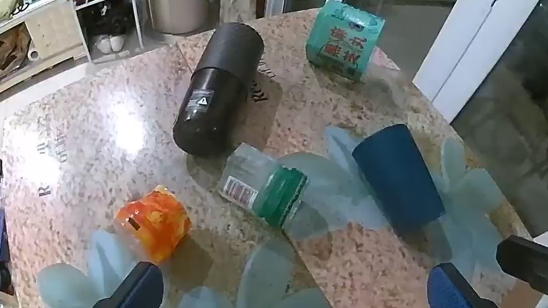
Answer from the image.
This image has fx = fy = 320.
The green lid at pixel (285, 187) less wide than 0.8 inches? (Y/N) N
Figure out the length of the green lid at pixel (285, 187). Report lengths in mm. My estimate is 58 millimetres.
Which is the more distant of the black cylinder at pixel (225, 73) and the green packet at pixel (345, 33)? It would be the green packet.
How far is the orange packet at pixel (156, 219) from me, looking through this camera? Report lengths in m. Roughly 0.262 metres from the viewpoint.
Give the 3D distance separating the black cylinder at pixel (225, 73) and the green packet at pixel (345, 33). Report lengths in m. Approximately 0.180 metres.
